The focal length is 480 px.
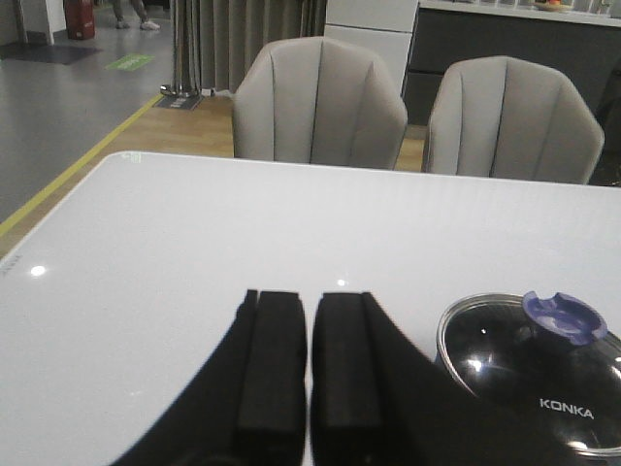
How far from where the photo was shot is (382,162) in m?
1.26

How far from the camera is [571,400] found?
0.35 metres

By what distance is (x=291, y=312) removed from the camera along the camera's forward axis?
0.11 metres

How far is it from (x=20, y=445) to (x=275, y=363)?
1.315 ft

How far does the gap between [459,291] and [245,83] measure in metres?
0.81

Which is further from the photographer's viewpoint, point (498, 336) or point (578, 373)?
point (498, 336)

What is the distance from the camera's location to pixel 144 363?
1.526 ft

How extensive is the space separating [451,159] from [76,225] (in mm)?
942

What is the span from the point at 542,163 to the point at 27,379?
1.26 metres

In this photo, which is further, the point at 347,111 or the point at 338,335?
the point at 347,111

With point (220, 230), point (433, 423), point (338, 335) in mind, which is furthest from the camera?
point (220, 230)

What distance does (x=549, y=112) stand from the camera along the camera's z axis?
126.8 cm

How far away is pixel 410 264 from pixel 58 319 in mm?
431

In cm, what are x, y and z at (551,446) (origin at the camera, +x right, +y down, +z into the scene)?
(3.5, 3.3, 6.9)

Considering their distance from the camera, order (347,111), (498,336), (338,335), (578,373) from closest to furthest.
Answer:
1. (338,335)
2. (578,373)
3. (498,336)
4. (347,111)

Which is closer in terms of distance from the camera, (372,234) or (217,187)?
(372,234)

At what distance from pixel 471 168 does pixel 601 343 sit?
958 mm

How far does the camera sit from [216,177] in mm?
841

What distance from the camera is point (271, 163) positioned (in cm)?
91.6

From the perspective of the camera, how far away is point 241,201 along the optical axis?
771 millimetres

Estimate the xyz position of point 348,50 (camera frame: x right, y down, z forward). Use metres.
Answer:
(0.100, -0.432, 1.275)

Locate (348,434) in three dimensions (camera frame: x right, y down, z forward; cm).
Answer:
(0.6, 3.6, 7.8)

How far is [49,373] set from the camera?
0.45 m
